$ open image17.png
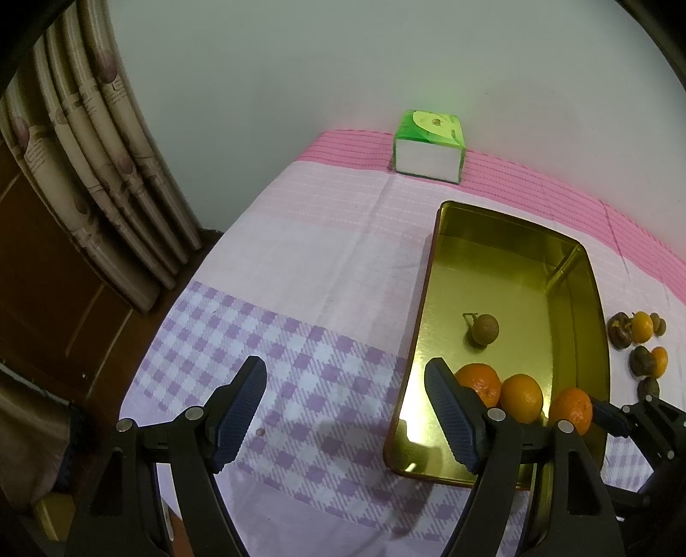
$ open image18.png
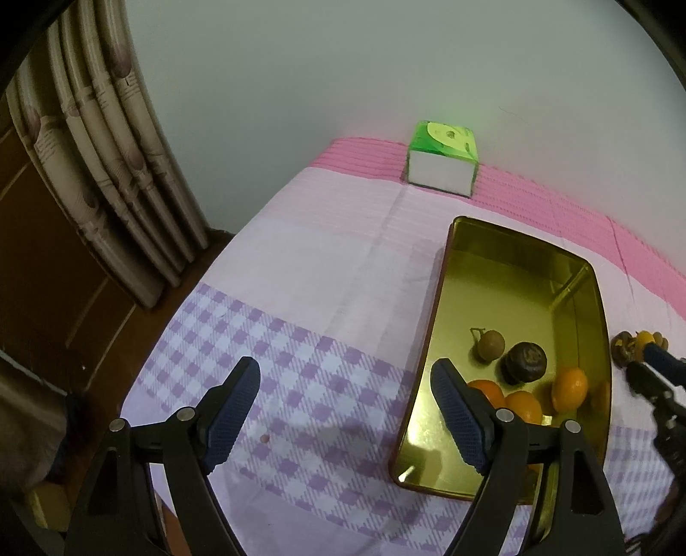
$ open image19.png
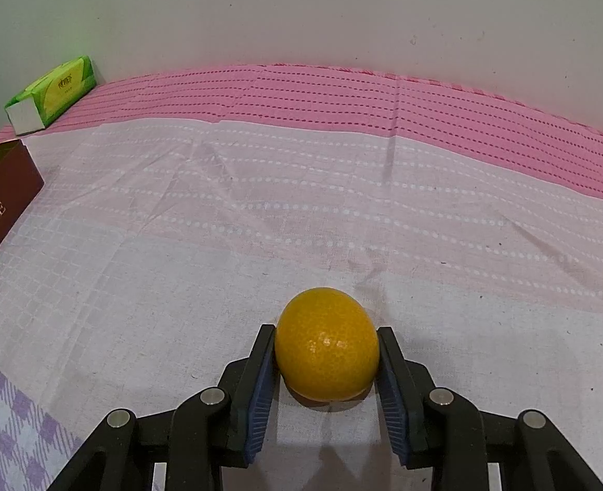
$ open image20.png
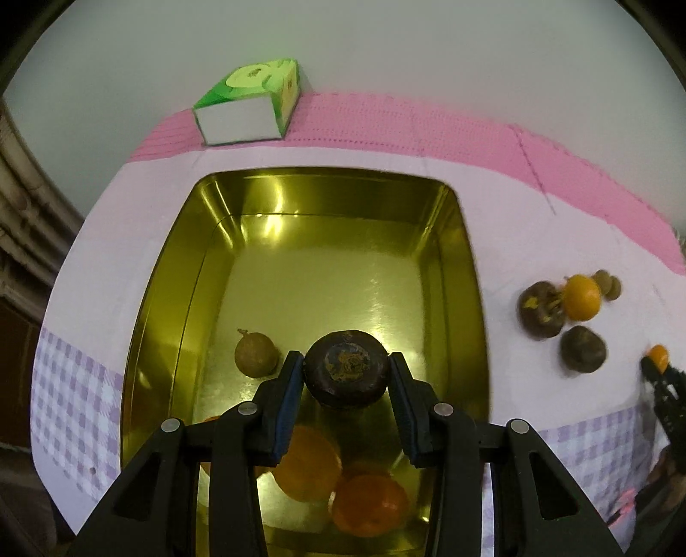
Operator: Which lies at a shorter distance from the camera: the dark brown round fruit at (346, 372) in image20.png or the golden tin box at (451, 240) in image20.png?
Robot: The dark brown round fruit.
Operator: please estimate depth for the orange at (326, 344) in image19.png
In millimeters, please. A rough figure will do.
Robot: Roughly 94 millimetres.
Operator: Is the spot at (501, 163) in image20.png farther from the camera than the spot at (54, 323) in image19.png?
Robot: Yes.
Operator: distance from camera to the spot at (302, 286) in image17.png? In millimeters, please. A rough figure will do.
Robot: Roughly 247 millimetres.
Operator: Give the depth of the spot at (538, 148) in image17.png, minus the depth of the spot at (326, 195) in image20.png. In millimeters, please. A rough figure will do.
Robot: 135 millimetres.
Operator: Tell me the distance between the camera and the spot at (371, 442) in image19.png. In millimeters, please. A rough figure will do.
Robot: Roughly 97 millimetres.
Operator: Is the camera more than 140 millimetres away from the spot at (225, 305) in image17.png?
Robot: Yes.
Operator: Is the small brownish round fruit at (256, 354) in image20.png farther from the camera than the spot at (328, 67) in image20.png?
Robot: No.
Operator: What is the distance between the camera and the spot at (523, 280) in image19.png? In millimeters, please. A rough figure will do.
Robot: Roughly 137 millimetres.
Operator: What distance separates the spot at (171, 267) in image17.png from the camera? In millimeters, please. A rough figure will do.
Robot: Roughly 889 millimetres.
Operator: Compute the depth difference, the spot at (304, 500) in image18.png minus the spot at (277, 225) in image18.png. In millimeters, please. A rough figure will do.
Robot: Roughly -166 millimetres.
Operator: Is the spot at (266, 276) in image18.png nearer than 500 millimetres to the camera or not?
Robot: Yes.
